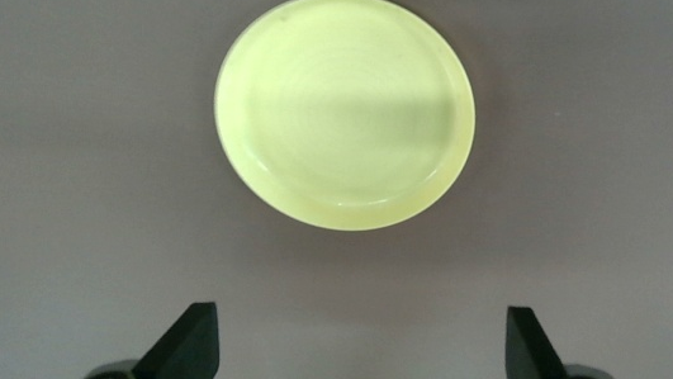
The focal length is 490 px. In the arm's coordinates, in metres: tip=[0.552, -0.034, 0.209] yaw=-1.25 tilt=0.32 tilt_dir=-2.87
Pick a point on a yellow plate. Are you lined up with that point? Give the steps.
Yellow plate: at (346, 103)
Where the gripper would land: (384, 95)
Error right in the image ≈ -0.028 m
Error up in the image ≈ -0.007 m
Image right, in the arm's axes = (cos(yaw), sin(yaw)) = (cos(-1.25), sin(-1.25)) = (0.315, -0.949)
Image up, in the arm's axes = (-sin(yaw), cos(yaw)) = (0.949, 0.315)
Move = error right × image right + error up × image up = -0.028 × (0.315, -0.949) + (-0.007) × (0.949, 0.315) = (-0.015, 0.024) m
Goal = tip + move = (0.552, -0.034) + (-0.015, 0.024) = (0.537, -0.010) m
Distance to move = √((-0.015)² + 0.024²) = 0.028 m
Lined up (within 0.02 m)? 0.028 ≥ 0.02, so no
